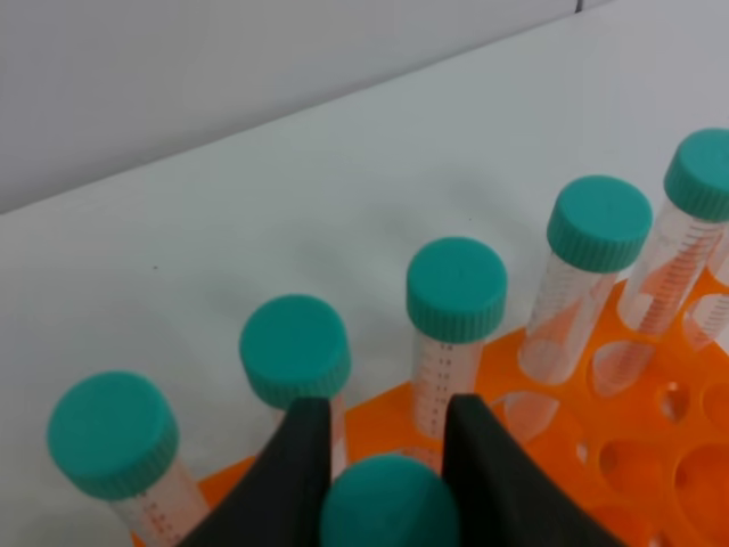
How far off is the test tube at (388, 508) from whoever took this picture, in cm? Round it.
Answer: 10 centimetres
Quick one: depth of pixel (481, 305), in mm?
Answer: 137 millimetres
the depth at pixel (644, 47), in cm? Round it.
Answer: 42 centimetres
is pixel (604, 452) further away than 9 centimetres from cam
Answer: yes
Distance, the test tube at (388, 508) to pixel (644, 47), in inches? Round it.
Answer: 16 inches
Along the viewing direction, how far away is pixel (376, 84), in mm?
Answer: 416 millimetres
